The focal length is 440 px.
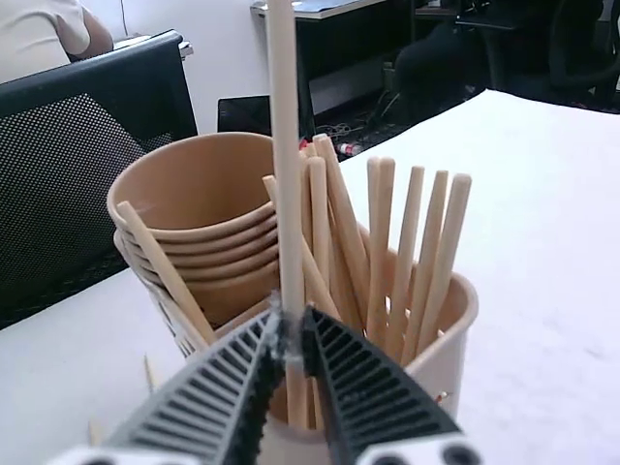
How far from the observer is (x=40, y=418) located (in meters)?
0.340

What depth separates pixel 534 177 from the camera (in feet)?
1.573

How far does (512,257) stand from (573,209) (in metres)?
0.093

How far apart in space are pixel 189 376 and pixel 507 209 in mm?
417

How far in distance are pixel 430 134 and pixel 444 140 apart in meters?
0.031

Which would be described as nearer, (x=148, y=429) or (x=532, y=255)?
(x=148, y=429)

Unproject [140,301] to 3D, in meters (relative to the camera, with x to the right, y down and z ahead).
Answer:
(-0.166, 0.066, 0.428)

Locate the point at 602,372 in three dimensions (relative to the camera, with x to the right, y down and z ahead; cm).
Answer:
(19.1, 9.1, 28.8)

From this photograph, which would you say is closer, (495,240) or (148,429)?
(148,429)

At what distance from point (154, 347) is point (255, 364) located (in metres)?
0.308

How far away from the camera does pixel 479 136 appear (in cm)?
57.8

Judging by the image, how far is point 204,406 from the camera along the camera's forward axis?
8.9 cm

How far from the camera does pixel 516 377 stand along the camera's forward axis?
0.296m

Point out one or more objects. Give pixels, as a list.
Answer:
- pale round wooden chopstick [284,144]

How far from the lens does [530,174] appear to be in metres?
0.486

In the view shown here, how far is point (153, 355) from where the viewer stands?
0.369m

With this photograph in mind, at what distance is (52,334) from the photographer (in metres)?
0.416

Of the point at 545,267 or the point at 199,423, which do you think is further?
the point at 545,267
